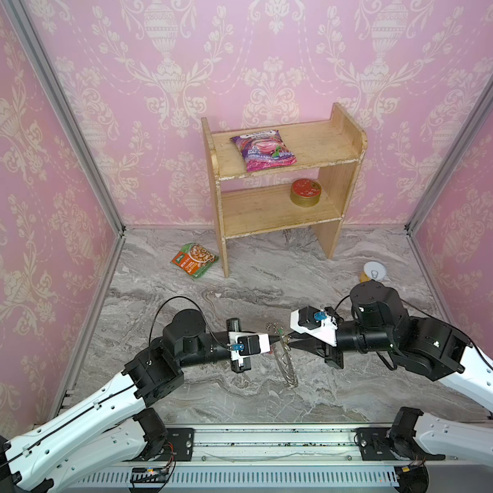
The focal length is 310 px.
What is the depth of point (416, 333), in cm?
47.5
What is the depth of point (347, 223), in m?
1.266
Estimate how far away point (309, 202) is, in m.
0.993
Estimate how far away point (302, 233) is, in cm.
122.0
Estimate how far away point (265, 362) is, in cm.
88.3
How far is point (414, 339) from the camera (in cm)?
46.7
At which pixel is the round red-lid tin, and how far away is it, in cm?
(304, 192), 98.6 cm
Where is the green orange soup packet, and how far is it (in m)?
(194, 259), 1.111 m
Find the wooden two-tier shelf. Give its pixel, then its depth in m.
(253, 213), 0.985 m
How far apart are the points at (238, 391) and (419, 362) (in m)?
0.523
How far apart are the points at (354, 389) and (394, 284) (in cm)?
41.1
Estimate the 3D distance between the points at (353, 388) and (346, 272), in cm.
40.7
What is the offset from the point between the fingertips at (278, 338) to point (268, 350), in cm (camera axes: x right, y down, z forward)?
-2.7, -0.9, -10.7
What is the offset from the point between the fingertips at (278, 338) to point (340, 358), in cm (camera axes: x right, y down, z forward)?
11.2, 2.2, -5.5
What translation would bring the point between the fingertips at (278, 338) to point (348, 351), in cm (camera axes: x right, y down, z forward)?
11.8, 0.1, -8.1
